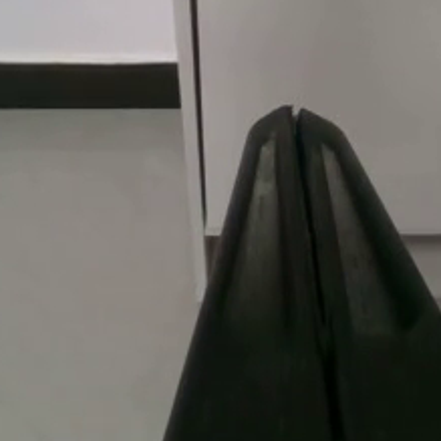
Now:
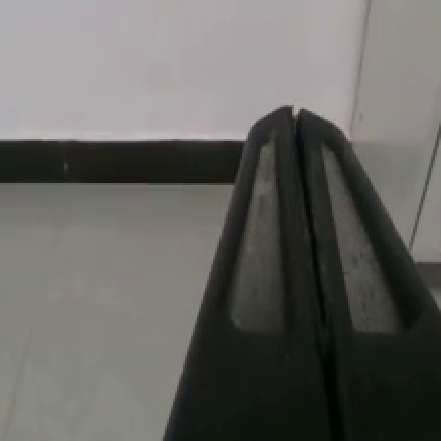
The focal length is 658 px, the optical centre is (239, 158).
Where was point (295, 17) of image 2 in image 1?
out of view
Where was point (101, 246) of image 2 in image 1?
out of view
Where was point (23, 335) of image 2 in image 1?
out of view
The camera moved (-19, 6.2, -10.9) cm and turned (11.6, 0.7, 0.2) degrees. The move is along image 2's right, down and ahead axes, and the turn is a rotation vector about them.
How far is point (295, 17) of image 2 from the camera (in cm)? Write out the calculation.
In image 1: out of view, so can't triangulate
Depth ≈ 69.6 cm
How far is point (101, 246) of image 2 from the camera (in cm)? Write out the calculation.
In image 1: out of view, so can't triangulate
Depth ≈ 73.7 cm
